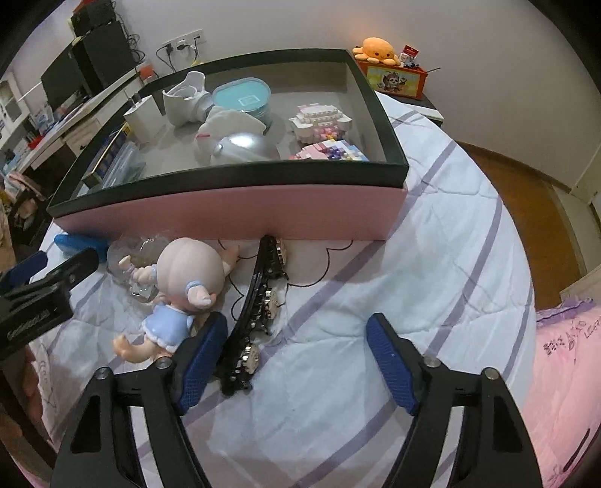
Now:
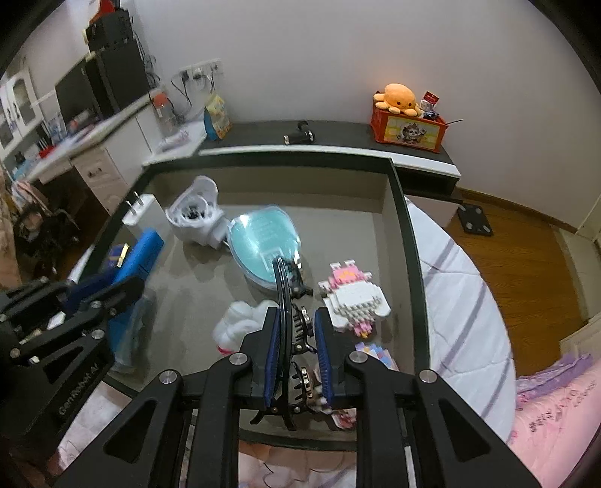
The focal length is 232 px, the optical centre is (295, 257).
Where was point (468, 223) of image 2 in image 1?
hidden
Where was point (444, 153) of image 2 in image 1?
[426, 100]
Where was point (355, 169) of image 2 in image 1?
[318, 60]
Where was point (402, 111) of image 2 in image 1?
[381, 61]
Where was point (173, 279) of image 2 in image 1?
[163, 150]
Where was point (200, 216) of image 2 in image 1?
[190, 96]
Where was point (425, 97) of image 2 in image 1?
[405, 50]
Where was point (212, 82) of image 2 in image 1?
[195, 50]
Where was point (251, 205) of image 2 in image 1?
hidden
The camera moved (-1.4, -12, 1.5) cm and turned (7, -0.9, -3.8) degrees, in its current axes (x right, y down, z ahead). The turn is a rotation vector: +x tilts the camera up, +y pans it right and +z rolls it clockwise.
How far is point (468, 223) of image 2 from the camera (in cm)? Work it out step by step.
Same point in image 1: hidden, so can't triangulate
Depth ≈ 110.5 cm
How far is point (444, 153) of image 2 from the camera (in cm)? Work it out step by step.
Same point in image 1: (426, 100)
Lens distortion: too large to triangulate
Depth ≈ 85.9 cm
